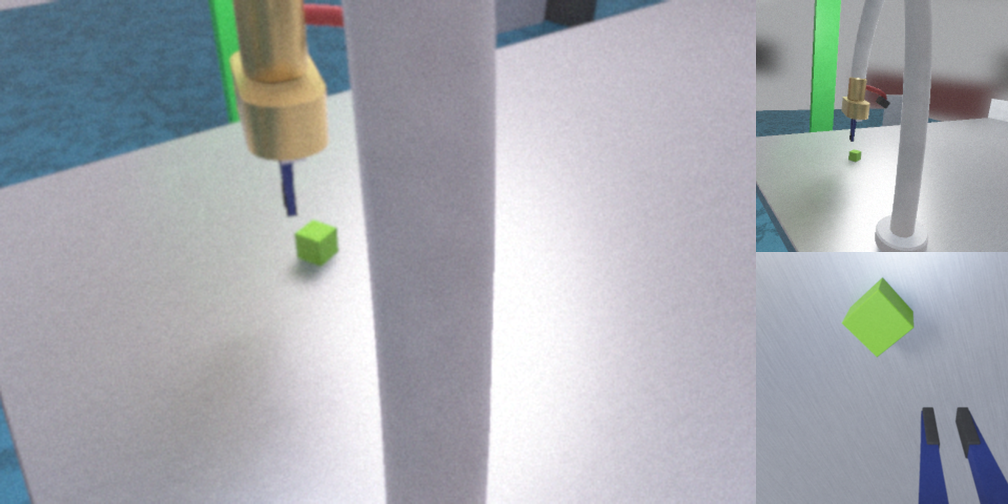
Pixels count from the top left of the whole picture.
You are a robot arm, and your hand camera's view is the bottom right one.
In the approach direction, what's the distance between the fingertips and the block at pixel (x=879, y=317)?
4.6 centimetres
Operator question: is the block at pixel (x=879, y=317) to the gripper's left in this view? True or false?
true
